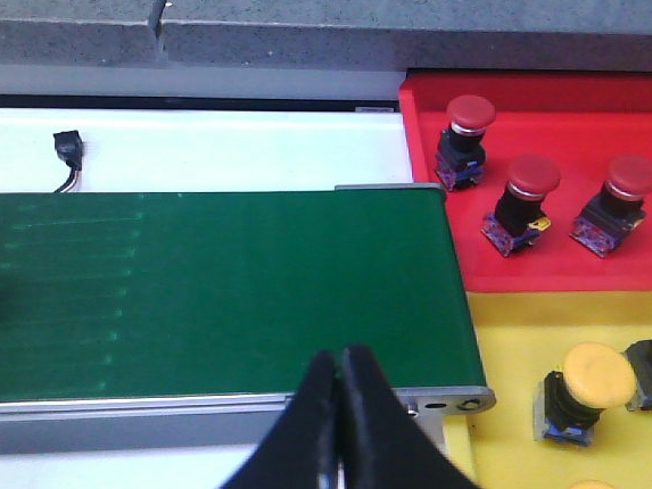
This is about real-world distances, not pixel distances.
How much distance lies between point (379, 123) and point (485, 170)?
4.45 inches

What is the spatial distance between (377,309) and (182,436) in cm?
13.5

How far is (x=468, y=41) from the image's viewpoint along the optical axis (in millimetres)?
484

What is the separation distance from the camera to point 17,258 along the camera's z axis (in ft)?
1.14

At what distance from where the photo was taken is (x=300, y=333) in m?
0.32

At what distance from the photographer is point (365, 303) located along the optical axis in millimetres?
334

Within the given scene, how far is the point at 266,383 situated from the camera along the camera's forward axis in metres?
0.30

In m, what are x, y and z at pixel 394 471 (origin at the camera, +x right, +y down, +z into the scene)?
(0.009, 0.028, 0.071)

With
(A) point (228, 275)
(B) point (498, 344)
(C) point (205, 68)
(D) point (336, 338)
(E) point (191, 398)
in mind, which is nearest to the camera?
(E) point (191, 398)

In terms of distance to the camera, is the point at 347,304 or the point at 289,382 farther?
the point at 347,304

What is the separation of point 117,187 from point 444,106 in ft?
1.02

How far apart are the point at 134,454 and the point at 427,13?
1.360 ft

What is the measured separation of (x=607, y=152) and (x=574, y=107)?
61mm

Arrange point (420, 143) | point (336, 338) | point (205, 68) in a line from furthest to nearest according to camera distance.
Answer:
1. point (205, 68)
2. point (420, 143)
3. point (336, 338)

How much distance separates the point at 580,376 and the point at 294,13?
1.204 ft

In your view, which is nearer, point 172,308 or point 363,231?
point 172,308

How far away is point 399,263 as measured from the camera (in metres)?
0.35

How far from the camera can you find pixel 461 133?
0.44m

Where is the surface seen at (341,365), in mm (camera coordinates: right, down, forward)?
(3, 22, 103)

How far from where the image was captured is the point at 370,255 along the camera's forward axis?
357mm

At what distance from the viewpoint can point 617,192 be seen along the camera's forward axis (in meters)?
0.39

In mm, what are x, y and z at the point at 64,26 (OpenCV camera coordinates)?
(-214, -178, 465)

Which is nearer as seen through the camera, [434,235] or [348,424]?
[348,424]
